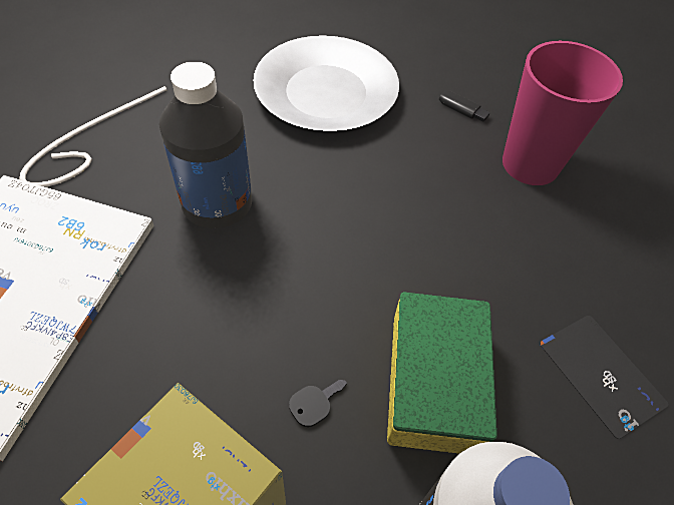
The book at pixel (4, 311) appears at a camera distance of 43.4 centimeters.
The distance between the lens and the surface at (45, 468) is 38.1 centimeters.
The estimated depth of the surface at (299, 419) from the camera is 40.4 centimeters.
